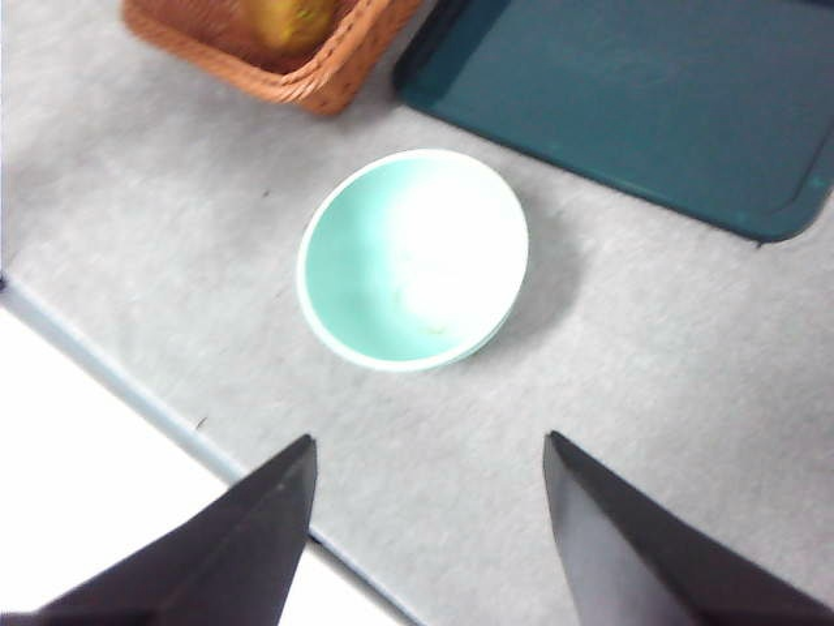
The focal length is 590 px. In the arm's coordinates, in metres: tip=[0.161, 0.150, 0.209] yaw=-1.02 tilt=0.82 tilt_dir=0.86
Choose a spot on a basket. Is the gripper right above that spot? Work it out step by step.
Basket: pixel (203, 31)
Where the gripper would land: (544, 516)
Error right in the image ~ -0.229 m
Error up in the image ~ 0.348 m
Image right, in the arm's axes = (cos(yaw), sin(yaw)) = (cos(-1.02), sin(-1.02)) = (0.523, -0.852)
Image up, in the arm's axes = (-sin(yaw), cos(yaw)) = (0.852, 0.523)
Move = error right * image right + error up * image up = -0.229 * (0.523, -0.852) + 0.348 * (0.852, 0.523) = (0.177, 0.377) m
Goal = tip + move = (0.161, 0.150) + (0.177, 0.377) = (0.338, 0.527) m
Length of the move = sqrt(0.177**2 + 0.377**2) = 0.416 m
Lined up (within 0.02 m)? 0.416 >= 0.02, so no
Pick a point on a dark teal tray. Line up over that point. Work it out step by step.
Dark teal tray: pixel (693, 104)
Where the gripper would land: (544, 516)
Error right in the image ~ 0.100 m
Error up in the image ~ 0.222 m
Image right, in the arm's axes = (cos(yaw), sin(yaw)) = (cos(-1.02), sin(-1.02)) = (0.523, -0.852)
Image up, in the arm's axes = (-sin(yaw), cos(yaw)) = (0.852, 0.523)
Move = error right * image right + error up * image up = 0.100 * (0.523, -0.852) + 0.222 * (0.852, 0.523) = (0.241, 0.031) m
Goal = tip + move = (0.161, 0.150) + (0.241, 0.031) = (0.402, 0.181) m
Length of the move = sqrt(0.241**2 + 0.031**2) = 0.243 m
Lined up to begin with (within 0.02 m)? 0.243 >= 0.02, so no
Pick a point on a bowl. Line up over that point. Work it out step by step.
Bowl: pixel (412, 257)
Where the gripper would land: (544, 516)
Error right in the image ~ -0.069 m
Error up in the image ~ 0.149 m
Image right, in the arm's axes = (cos(yaw), sin(yaw)) = (cos(-1.02), sin(-1.02)) = (0.523, -0.852)
Image up, in the arm's axes = (-sin(yaw), cos(yaw)) = (0.852, 0.523)
Move = error right * image right + error up * image up = -0.069 * (0.523, -0.852) + 0.149 * (0.852, 0.523) = (0.091, 0.137) m
Goal = tip + move = (0.161, 0.150) + (0.091, 0.137) = (0.252, 0.287) m
Length of the move = sqrt(0.091**2 + 0.137**2) = 0.164 m
Lined up to begin with (within 0.02 m)? 0.164 >= 0.02, so no
